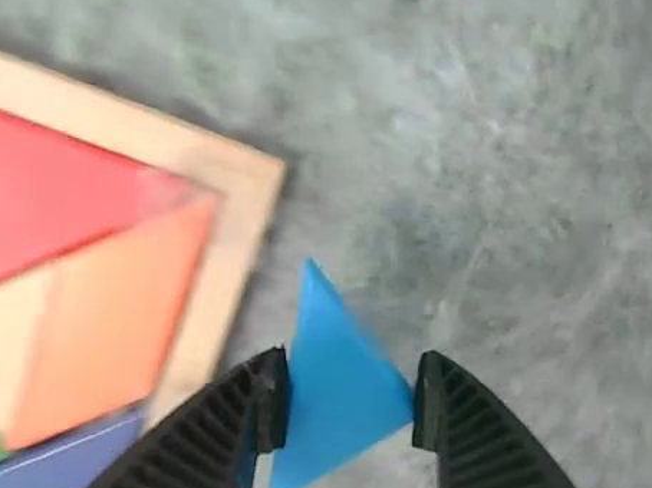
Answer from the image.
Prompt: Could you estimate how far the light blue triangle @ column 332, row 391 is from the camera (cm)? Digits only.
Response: 12.1

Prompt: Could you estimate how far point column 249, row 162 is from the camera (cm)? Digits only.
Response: 12.9

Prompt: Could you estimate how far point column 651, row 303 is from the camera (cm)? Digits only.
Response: 14.9

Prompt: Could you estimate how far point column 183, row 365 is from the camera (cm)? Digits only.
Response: 13.9

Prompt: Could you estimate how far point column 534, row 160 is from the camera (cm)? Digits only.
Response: 14.0

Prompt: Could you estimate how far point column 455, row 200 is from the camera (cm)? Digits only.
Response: 14.2

